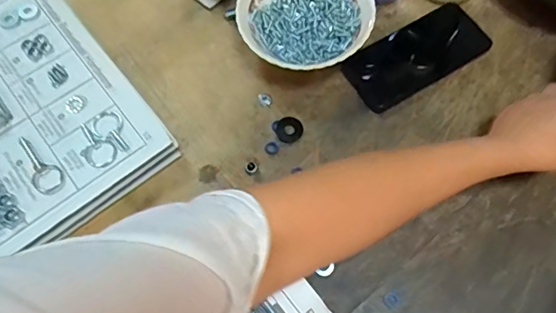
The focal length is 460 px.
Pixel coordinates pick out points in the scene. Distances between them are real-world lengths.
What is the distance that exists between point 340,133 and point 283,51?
0.369 feet

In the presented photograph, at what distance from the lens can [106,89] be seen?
49.5cm

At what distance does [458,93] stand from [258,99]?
0.745 ft

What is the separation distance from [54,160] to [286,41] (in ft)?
0.897

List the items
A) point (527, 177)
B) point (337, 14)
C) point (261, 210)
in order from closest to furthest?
point (261, 210) < point (527, 177) < point (337, 14)

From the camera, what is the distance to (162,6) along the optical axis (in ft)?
1.895

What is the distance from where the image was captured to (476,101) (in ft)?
1.670

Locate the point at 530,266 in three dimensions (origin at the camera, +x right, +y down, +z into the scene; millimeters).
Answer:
(249, 108, 437)

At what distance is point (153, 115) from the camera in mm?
490

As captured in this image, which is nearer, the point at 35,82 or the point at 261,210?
the point at 261,210

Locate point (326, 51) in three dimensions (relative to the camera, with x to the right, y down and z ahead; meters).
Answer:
(0.054, -0.116, 0.501)

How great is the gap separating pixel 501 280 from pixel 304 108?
0.271m

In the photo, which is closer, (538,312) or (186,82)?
(538,312)

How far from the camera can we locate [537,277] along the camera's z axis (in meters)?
0.432

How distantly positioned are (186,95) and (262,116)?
0.091 m

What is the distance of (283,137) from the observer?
1.652ft

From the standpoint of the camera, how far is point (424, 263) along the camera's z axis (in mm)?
442

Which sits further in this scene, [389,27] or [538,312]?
[389,27]

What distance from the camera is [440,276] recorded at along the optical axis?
43.7 cm

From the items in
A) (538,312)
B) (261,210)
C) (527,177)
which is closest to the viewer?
(261,210)

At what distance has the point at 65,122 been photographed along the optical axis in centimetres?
48.0

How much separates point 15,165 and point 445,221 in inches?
16.94

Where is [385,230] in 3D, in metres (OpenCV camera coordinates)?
(0.084, 0.057, 0.349)
